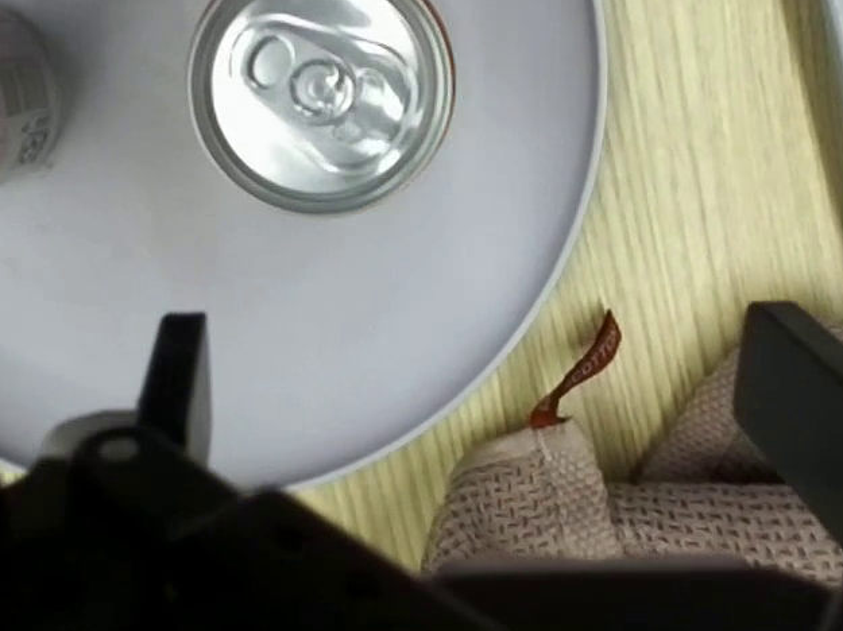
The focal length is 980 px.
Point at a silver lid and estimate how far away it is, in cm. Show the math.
Pixel: (318, 49)
Endpoints: (190, 80), (452, 80)
Span in the image = 452 - 190 = 262 px
True span ~ 5.4 cm
Depth = focal length * true span / span in the image = 980 * 5.4 / 262 = 20.2 cm
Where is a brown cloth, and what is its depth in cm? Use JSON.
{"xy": [534, 504], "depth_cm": 30.8}
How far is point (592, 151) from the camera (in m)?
0.287
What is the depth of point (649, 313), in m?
0.316
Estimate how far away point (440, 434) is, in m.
0.331
